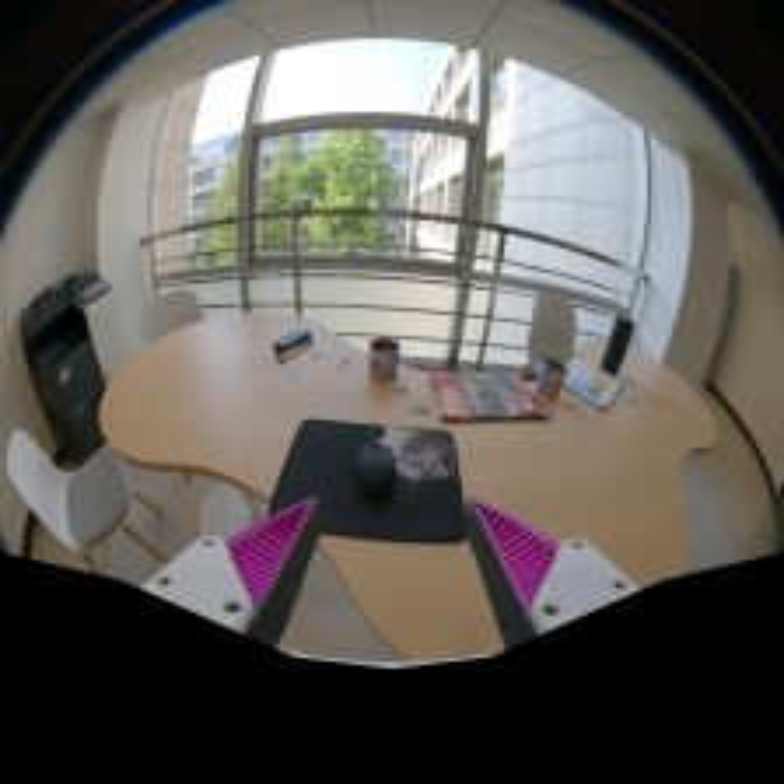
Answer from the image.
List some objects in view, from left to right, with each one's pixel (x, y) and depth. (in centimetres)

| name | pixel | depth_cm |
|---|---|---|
| white chair | [176, 309] | 121.9 |
| white chair | [229, 509] | 118.5 |
| black computer mouse | [376, 463] | 45.2 |
| mug | [383, 358] | 71.1 |
| black mouse pad | [425, 505] | 45.0 |
| red magazine | [477, 393] | 71.6 |
| mug | [551, 379] | 71.1 |
| white chair | [554, 313] | 156.4 |
| white booklet | [582, 376] | 84.2 |
| black cylindrical bottle | [621, 334] | 83.1 |

